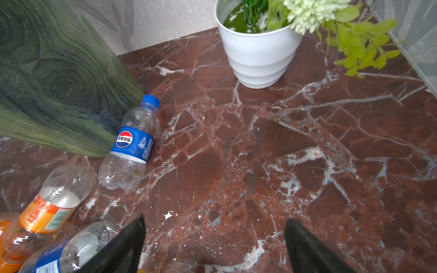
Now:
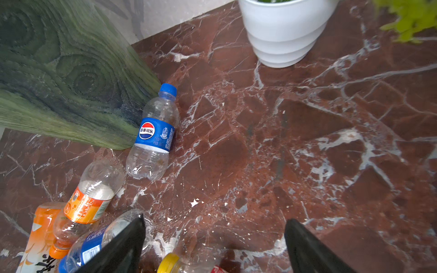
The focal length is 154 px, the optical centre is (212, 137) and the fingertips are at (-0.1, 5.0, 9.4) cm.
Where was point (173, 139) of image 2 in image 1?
[151, 149]
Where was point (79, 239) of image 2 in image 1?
[35, 254]
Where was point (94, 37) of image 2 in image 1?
[77, 45]
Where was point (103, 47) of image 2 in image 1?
[86, 54]
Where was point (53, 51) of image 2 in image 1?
[32, 53]
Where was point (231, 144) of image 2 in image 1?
[208, 157]
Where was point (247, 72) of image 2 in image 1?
[227, 90]
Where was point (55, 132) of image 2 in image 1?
[24, 134]
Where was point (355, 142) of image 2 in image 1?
[319, 159]
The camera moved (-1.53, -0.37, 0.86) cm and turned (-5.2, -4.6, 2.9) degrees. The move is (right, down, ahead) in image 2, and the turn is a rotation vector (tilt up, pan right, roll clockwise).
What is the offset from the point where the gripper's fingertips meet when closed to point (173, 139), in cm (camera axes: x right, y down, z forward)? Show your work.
In image 1: (151, 149)
Lens distortion: small
Corrected for the turn = (151, 149) rotated by (5.2, 4.6, -2.9) degrees = (165, 138)
Disparity in x = 165 - 173 = -8 px, too small to triangulate
Estimated depth ≈ 29.4 cm
Right of the camera ≈ -7.6 cm
Down from the camera ≈ 0.3 cm
Offset = (right, down, depth) - fingertips = (-7.6, 0.3, 29.4) - (-0.1, 5.0, 9.4) = (-7.5, -4.7, 20.0) cm
Between the fingers? no
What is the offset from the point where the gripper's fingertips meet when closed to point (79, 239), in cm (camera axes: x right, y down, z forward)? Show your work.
In image 1: (35, 254)
Lens distortion: small
Corrected for the turn = (35, 254) rotated by (5.2, 4.6, -2.9) degrees = (75, 233)
Disparity in y = 233 - 239 = -6 px, too small to triangulate
Estimated depth ≈ 23.5 cm
Right of the camera ≈ -20.4 cm
Down from the camera ≈ 14.6 cm
Offset = (right, down, depth) - fingertips = (-20.4, 14.6, 23.5) - (-0.1, 5.0, 9.4) = (-20.3, 9.6, 14.1) cm
Between the fingers? no
